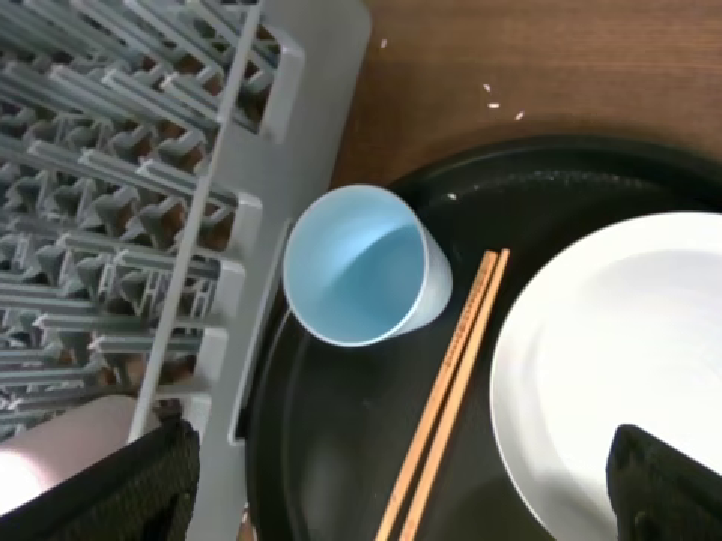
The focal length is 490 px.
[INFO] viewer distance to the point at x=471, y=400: 28 centimeters
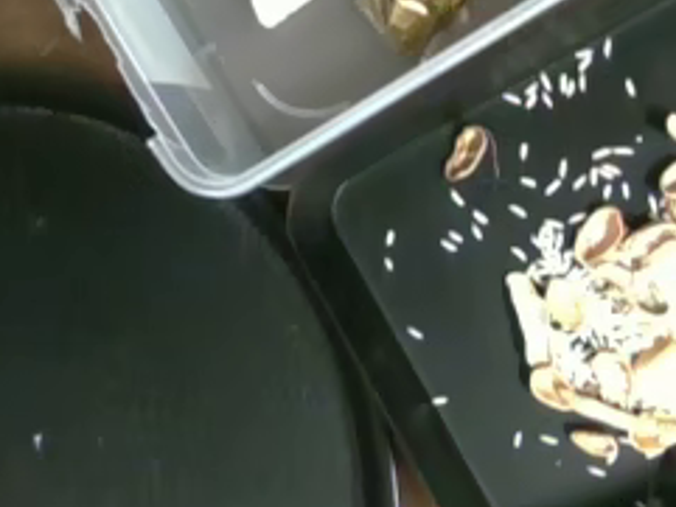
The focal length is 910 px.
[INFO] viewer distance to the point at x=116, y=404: 39 centimeters
